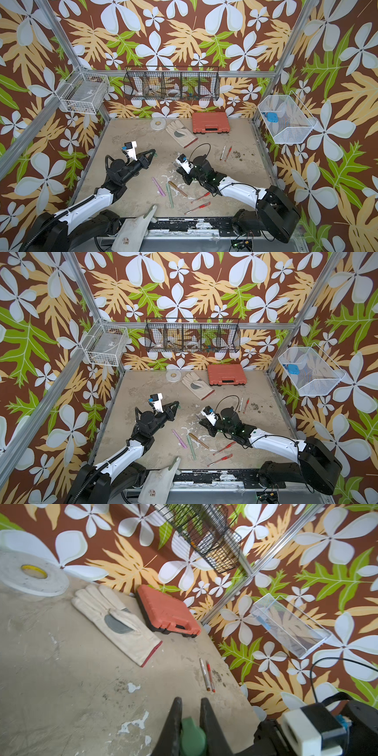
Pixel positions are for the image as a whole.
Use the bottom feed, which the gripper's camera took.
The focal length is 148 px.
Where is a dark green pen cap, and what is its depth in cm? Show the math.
Position in the image: (192, 740)
Edges: (180, 736), (206, 736)
Span in the image = 206 − 180 = 26 px
Real span ≈ 1.1 cm
Distance from the camera = focal length × real span ÷ span in the image = 148 × 1.1 ÷ 26 = 6.3 cm
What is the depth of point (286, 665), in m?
0.657
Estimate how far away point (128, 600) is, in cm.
52.0
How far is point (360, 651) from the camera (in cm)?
52.5
